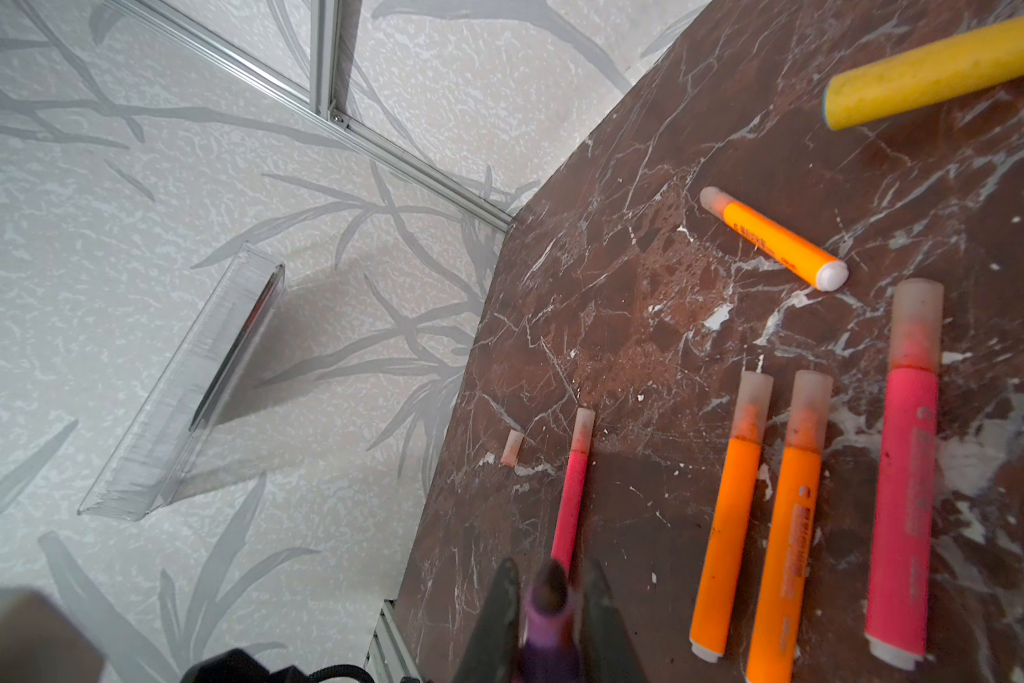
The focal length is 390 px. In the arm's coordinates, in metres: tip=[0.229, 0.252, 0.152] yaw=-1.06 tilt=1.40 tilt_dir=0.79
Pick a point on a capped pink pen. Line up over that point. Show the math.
Capped pink pen: at (903, 472)
Spot straight below the gripper: (853, 640)
Offset right in the picture ≈ 0.048 m
Offset up in the picture ≈ 0.041 m
Picture right, in the arm's axes = (cos(yaw), sin(yaw)) = (cos(-1.06), sin(-1.06)) = (0.489, -0.872)
Picture up, in the arm's axes = (-sin(yaw), cos(yaw)) = (0.872, 0.489)
Move = offset right * picture right + offset up * picture up = 0.048 * (0.489, -0.872) + 0.041 * (0.872, 0.489) = (0.059, -0.022) m
Goal = tip + move = (0.229, 0.252) + (0.059, -0.022) = (0.288, 0.230) m
Distance to move = sqrt(0.059^2 + (-0.022)^2) = 0.063 m
Lined up before moving (within 0.02 m)? 0.063 >= 0.02, so no
